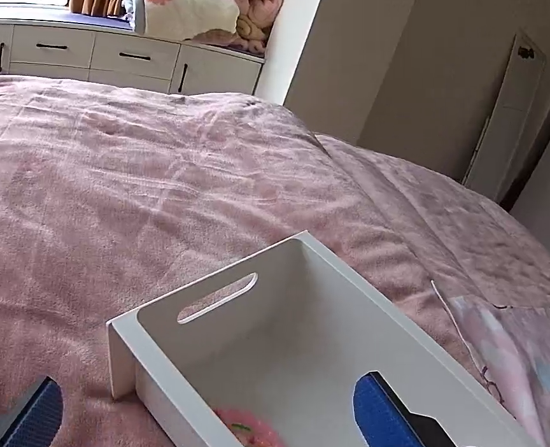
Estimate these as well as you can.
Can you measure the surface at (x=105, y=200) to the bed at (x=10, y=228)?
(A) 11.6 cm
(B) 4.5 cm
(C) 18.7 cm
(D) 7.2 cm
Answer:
A
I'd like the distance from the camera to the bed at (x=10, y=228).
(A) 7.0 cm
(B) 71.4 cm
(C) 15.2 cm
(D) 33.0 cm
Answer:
D
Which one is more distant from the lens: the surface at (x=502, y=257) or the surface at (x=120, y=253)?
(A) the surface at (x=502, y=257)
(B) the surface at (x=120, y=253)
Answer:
A
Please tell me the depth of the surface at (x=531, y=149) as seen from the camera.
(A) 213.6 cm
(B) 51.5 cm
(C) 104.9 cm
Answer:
A
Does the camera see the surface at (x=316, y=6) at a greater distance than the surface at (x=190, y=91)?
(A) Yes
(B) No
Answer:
B
